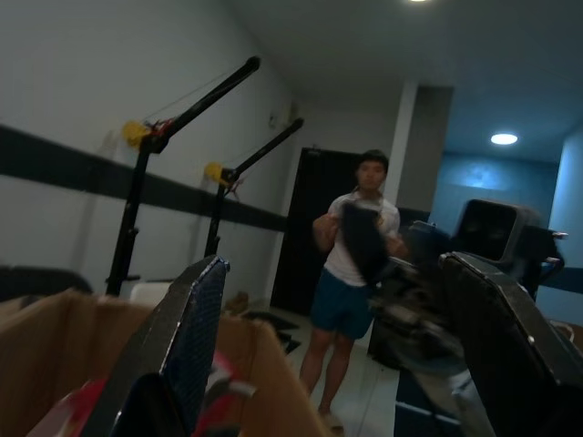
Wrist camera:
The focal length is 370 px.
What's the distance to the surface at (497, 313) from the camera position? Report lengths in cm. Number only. 7.9
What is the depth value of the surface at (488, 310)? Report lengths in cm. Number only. 8.3
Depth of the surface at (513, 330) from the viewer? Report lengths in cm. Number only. 7.4
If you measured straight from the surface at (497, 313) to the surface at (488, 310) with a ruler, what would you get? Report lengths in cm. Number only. 0.4
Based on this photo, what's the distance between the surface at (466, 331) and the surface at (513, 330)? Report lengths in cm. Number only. 1.8
